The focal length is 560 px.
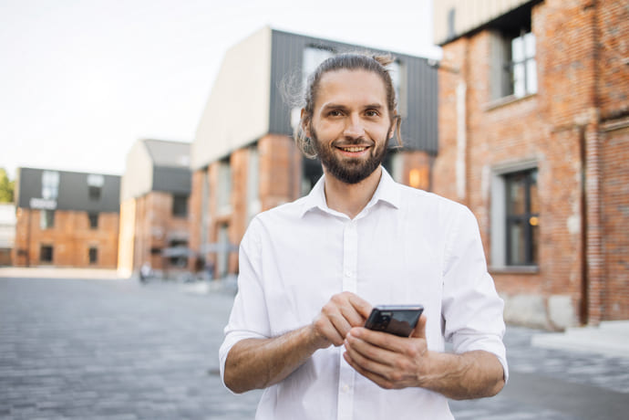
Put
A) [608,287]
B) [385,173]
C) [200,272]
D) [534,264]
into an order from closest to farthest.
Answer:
[385,173]
[608,287]
[534,264]
[200,272]

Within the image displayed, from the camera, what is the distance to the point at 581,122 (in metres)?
11.2

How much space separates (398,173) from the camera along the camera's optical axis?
86.7 ft

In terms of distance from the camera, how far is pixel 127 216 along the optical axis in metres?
58.2

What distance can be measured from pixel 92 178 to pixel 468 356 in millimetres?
66282

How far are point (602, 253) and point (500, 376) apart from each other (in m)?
10.5

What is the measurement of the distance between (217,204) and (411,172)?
51.3 ft

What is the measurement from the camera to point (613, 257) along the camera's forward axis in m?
10.6

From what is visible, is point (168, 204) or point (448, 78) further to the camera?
point (168, 204)

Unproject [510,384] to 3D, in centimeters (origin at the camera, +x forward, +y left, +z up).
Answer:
(678, -239, -212)

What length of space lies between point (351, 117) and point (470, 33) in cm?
1417

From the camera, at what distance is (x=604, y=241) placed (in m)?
10.8

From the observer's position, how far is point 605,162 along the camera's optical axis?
35.6 feet

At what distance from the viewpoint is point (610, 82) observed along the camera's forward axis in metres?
10.7

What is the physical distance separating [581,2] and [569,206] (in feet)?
13.4

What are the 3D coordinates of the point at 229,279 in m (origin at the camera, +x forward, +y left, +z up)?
(28.23, 4.32, -3.53)

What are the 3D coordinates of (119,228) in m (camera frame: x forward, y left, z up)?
(62.62, 21.86, -2.10)

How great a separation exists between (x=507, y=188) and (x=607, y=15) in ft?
17.1

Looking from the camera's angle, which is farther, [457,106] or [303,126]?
[457,106]

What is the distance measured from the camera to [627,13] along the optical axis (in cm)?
763

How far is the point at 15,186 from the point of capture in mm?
59719

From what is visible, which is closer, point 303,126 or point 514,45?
point 303,126

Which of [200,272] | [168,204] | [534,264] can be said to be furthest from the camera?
[168,204]
